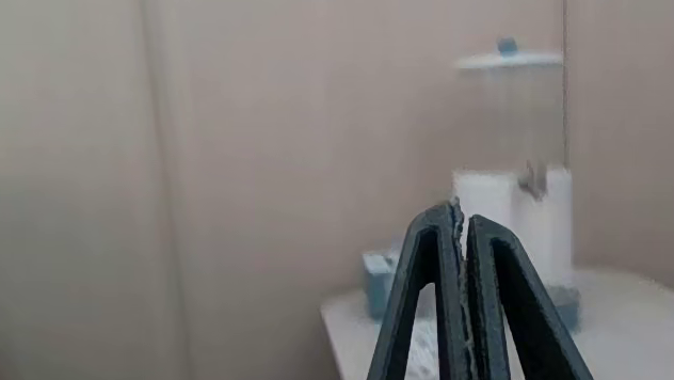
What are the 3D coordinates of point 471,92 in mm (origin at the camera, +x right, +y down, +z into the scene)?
(279, -198, 1433)

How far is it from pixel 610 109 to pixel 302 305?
782mm

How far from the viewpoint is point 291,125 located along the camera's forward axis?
1421mm

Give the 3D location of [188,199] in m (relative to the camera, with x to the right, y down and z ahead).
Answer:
(-0.290, 0.021, 1.408)

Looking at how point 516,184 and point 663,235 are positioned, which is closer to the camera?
point 516,184

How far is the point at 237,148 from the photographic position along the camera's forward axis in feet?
4.626

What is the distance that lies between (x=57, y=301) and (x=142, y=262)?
0.179 metres

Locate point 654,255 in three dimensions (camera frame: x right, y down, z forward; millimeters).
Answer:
(727, 148, 1529)

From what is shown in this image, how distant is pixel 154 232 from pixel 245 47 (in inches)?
15.84

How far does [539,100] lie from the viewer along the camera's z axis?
1370 millimetres

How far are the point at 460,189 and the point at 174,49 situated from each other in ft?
1.960

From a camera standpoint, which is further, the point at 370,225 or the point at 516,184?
the point at 370,225

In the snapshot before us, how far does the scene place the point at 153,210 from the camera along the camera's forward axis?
1400 mm

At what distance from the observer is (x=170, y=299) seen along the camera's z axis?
1431 millimetres

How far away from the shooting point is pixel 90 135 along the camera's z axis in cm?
135.9

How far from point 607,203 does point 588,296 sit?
0.975 feet

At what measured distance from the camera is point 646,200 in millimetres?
1507

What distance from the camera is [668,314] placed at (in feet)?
3.687

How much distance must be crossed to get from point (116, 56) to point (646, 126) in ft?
3.586

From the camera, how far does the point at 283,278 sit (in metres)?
1.463

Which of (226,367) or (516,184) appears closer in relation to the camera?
(516,184)
